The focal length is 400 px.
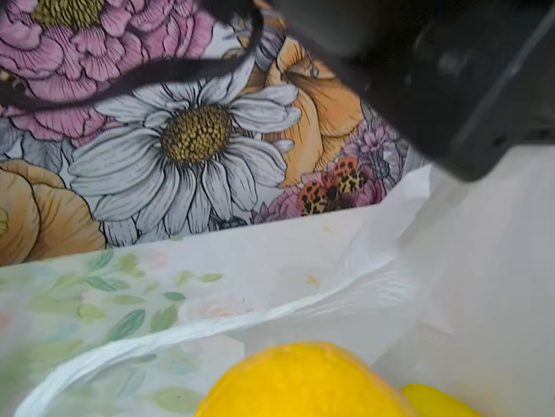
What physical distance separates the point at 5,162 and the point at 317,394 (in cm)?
56.3

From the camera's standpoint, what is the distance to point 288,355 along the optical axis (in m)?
0.087

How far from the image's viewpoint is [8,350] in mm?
412

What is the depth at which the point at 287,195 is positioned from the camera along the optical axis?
72.0 cm

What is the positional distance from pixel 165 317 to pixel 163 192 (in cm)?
21.3

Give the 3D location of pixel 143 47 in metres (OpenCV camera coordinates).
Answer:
(-0.167, -0.188, 0.525)

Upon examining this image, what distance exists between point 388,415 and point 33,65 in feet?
1.782

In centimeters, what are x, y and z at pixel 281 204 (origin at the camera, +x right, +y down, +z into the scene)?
(1.0, -0.5, 72.4)

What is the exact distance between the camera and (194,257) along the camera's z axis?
1.841 feet

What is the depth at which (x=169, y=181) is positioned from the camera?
2.024 ft

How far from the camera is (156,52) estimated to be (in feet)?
1.748

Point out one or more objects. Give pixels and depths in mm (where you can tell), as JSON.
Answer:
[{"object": "lemon-like fruit", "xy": [301, 381], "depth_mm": 80}, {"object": "loop handle", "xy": [132, 348]}]

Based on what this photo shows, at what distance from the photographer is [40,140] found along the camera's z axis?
1.721 feet

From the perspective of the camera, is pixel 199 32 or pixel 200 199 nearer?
pixel 199 32

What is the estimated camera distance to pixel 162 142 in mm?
586

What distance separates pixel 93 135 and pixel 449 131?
21.60 inches

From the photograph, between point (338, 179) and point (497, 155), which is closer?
point (497, 155)

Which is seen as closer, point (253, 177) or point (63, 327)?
point (63, 327)
